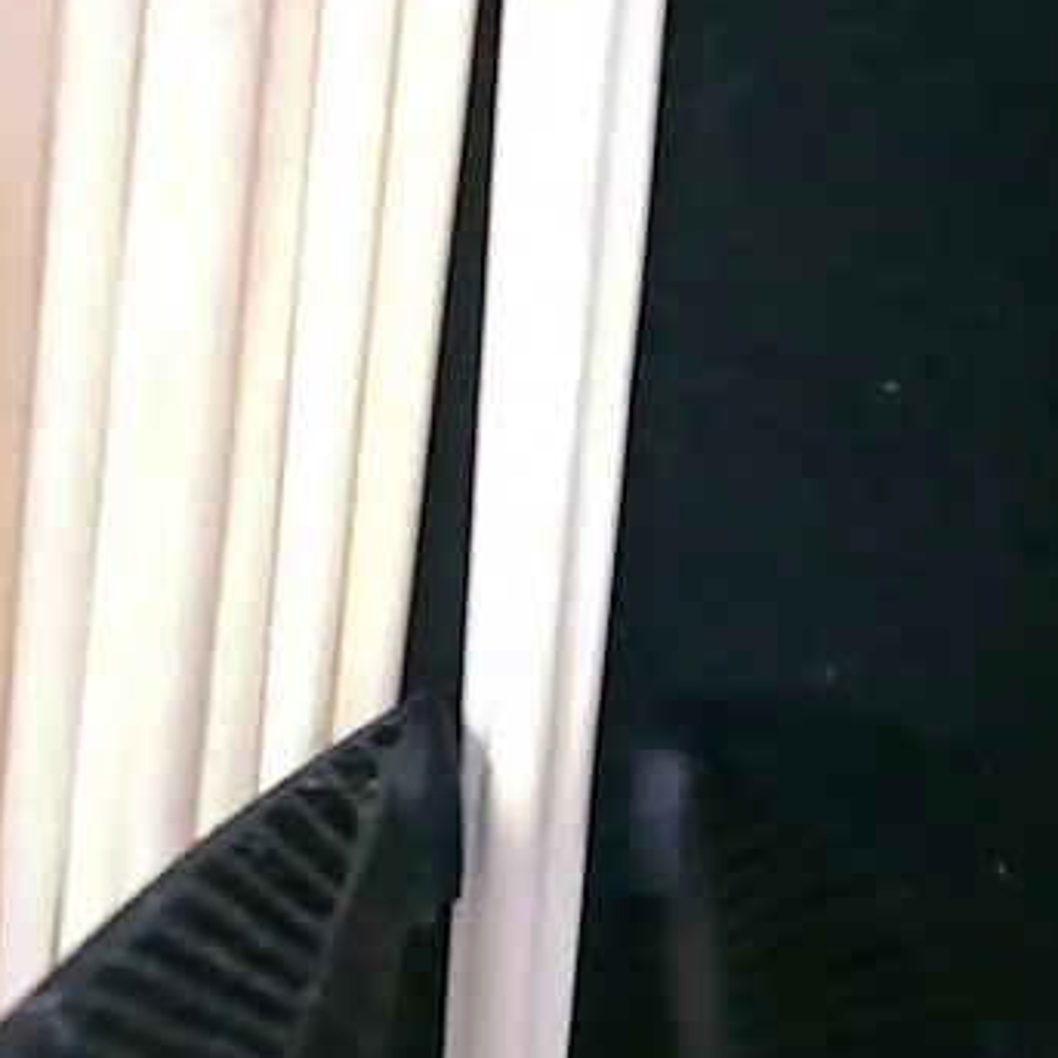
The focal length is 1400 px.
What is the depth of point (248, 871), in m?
0.105
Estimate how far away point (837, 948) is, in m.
0.097
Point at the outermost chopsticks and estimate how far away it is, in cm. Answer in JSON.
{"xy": [572, 303], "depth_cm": 10.9}
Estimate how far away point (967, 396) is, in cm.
11.6
